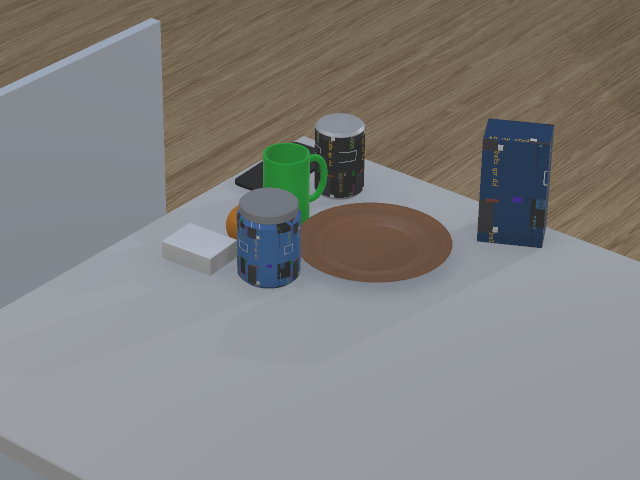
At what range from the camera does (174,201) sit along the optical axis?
4.30 m

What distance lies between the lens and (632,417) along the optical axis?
8.177ft

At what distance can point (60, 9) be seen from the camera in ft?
16.95

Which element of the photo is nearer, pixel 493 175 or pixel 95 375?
pixel 95 375

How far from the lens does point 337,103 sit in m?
4.72

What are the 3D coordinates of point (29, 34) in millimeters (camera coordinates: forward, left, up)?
(5031, 732, 518)

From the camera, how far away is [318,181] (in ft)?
9.72

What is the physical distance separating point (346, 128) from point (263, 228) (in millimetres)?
297

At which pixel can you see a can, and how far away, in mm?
(340,154), 2921 mm

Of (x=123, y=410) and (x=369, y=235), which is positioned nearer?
(x=123, y=410)

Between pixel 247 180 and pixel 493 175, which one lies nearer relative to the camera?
pixel 493 175

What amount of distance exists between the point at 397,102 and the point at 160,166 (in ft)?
4.69

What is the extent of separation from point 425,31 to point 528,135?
2.32 m

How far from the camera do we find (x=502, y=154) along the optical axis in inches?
109.64

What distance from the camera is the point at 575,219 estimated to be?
425.3 centimetres

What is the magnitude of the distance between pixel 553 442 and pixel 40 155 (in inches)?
42.00

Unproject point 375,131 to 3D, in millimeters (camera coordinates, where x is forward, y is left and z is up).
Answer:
(4594, -128, 250)

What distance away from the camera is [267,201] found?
2.72m
